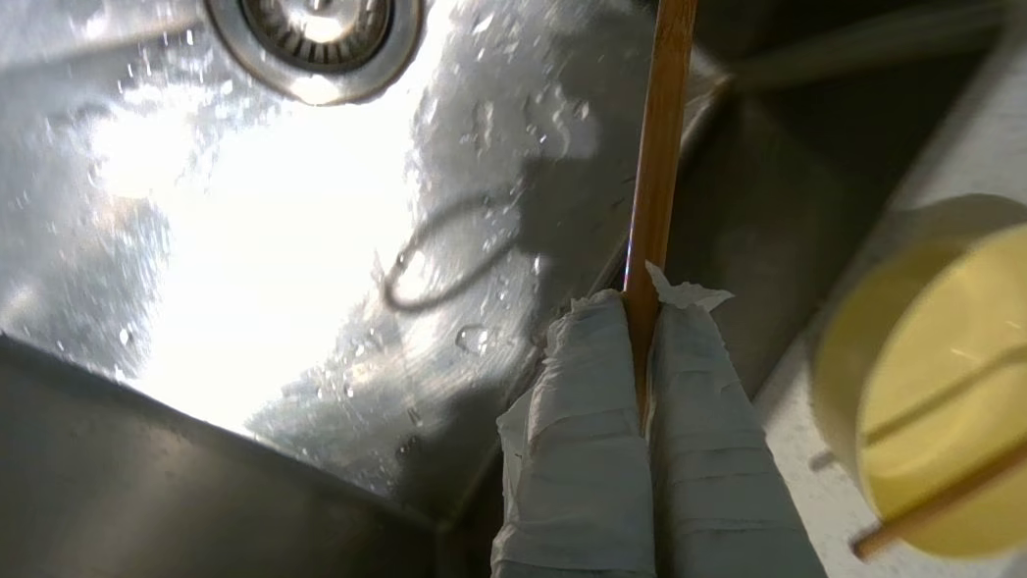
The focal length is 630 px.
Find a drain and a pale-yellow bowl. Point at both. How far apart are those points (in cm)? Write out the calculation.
Drain: at (326, 47), depth ≈ 36.6 cm
Pale-yellow bowl: at (998, 322), depth ≈ 24.7 cm
Offset across the image ≈ 35.3 cm
Depth offset = 36.6 − 24.7 = 11.9 cm
Straight-line distance = √(offset across the image² + depth offset²) = √(35.3² + 11.9²) = 37.3 cm
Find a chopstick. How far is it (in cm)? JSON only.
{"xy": [993, 469], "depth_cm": 21.4}
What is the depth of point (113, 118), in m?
0.35
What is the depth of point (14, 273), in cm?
36.1
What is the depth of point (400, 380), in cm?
42.7
